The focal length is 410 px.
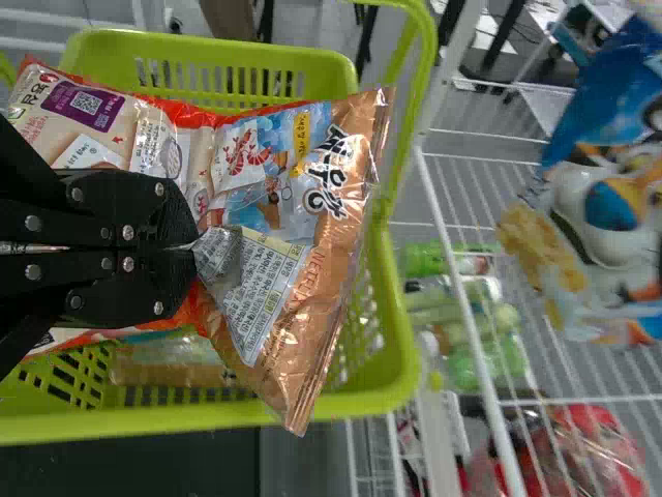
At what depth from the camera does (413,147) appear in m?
0.556

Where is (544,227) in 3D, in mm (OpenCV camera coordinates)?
(214, -19, 416)

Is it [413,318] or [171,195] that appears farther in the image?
[413,318]

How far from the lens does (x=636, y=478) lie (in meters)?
0.399

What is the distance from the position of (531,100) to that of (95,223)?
2178 mm

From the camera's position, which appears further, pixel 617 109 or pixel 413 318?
pixel 413 318

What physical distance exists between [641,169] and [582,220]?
0.202ft

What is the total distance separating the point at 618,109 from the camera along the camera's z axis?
36.7 cm

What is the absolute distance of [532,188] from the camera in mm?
440

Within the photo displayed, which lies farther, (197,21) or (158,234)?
(197,21)

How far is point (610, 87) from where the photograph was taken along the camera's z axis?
1.230 ft

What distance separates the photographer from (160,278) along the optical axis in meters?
0.148

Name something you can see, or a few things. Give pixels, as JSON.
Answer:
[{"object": "green basket", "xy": [155, 421]}]

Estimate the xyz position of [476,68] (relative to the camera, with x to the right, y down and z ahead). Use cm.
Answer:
(73.0, -92.2, 210.3)

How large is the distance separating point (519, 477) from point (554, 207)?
0.249 m

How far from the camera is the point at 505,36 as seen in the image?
78.21 inches

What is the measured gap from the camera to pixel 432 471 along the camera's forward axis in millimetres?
542

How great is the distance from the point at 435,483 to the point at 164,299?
0.522m
